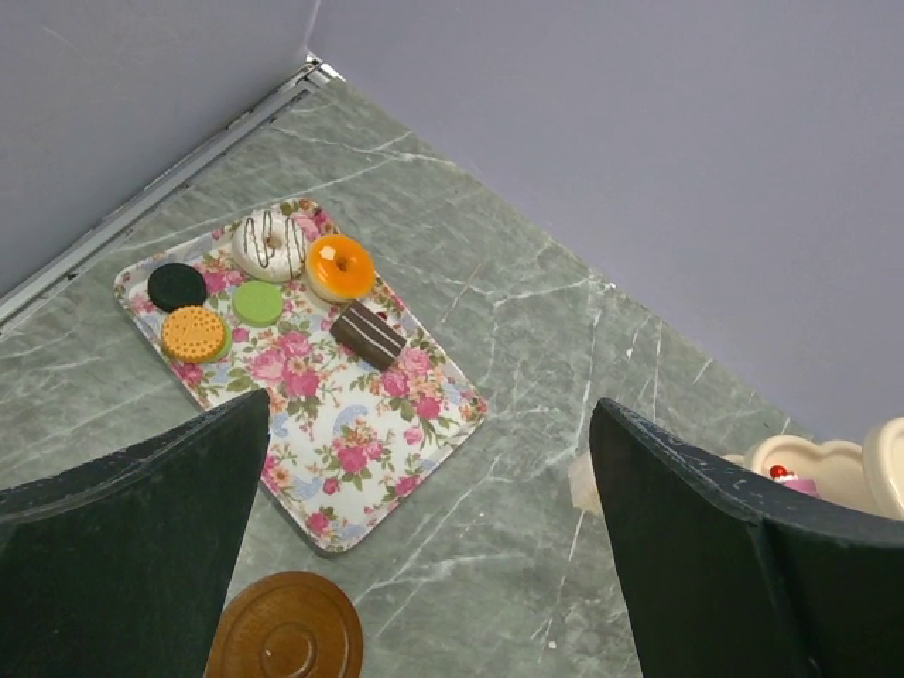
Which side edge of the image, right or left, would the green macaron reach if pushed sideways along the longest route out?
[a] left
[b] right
b
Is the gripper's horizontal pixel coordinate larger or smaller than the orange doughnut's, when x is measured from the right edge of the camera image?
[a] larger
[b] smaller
b
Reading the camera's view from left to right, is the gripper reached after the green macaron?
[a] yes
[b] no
a
